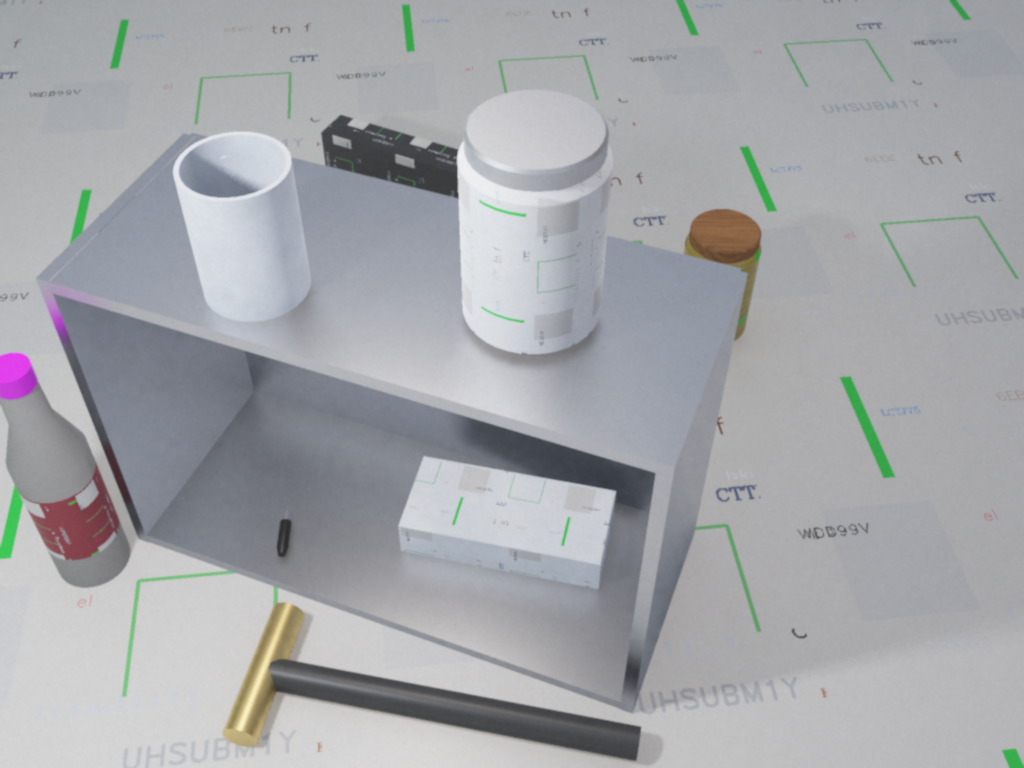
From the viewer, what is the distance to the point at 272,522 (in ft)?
3.219

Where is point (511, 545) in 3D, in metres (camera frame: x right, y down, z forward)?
(0.000, 0.130, 0.922)

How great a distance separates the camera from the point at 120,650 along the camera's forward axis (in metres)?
0.907

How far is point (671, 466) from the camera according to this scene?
65.7 centimetres

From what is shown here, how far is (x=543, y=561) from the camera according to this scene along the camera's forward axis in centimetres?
92.5

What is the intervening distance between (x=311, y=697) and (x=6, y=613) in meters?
0.271

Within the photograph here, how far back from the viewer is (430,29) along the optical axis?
5.141ft

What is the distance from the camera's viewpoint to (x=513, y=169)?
61.7 centimetres

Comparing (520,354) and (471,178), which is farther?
(520,354)

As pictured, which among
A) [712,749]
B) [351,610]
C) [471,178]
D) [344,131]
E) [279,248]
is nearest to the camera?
[471,178]

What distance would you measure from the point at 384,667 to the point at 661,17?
3.464 ft

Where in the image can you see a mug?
[244,230]

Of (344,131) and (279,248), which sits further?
(344,131)

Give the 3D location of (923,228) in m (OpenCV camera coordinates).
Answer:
(0.459, -0.174, 1.276)

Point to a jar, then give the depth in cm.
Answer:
[533,219], 63.4 cm

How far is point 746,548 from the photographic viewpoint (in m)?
0.978

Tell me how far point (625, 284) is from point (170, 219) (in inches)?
12.78

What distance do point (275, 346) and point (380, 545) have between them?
11.55 inches

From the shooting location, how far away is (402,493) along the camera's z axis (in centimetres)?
100.4
